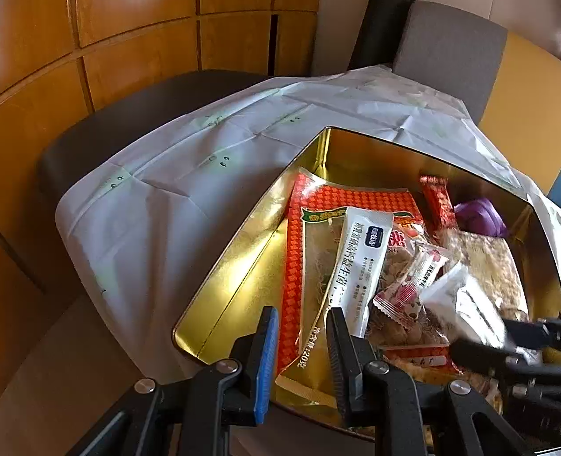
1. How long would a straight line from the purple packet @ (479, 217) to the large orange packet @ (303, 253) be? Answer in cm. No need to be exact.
19
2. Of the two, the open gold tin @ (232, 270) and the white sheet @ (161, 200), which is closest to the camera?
open gold tin
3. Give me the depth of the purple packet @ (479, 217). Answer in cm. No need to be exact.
22
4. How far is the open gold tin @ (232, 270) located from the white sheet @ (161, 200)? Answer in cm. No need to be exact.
14
